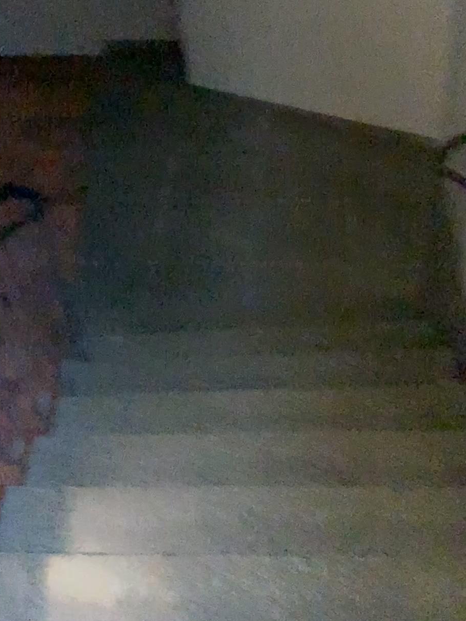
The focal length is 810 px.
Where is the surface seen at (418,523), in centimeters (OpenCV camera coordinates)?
(54, 62, 243)

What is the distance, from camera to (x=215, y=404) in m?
3.25

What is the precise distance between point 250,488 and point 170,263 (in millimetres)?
2268

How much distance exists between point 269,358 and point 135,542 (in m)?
1.45

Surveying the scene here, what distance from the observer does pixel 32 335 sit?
14.8ft

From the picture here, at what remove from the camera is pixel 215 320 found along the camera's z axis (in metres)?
4.19

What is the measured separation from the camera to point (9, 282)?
500cm

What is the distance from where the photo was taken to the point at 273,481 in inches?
105

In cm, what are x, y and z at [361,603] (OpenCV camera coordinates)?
(32, 73, 210)

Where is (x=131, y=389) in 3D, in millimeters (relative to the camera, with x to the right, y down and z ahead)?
(-419, 324, 3436)

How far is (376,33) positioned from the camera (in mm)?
4831

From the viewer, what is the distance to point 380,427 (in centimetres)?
302

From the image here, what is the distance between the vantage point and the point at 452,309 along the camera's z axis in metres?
4.34

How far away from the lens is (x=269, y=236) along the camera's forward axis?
4.83m
